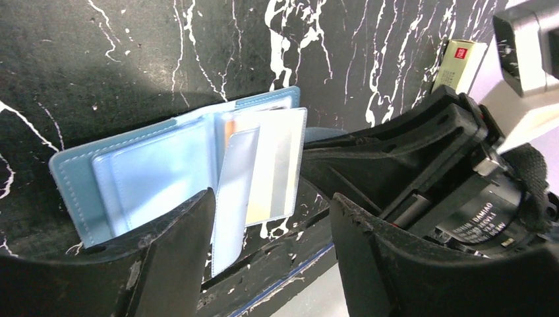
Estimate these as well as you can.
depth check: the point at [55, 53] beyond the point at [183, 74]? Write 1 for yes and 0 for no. 0
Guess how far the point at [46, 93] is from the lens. 11.5cm.
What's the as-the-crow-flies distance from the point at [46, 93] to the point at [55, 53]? 1.7cm.
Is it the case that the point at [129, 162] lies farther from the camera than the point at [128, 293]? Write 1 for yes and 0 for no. 1
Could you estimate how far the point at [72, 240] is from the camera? 14.8cm.
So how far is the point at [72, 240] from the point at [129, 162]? 5.6cm.
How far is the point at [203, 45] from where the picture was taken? 15.2cm.
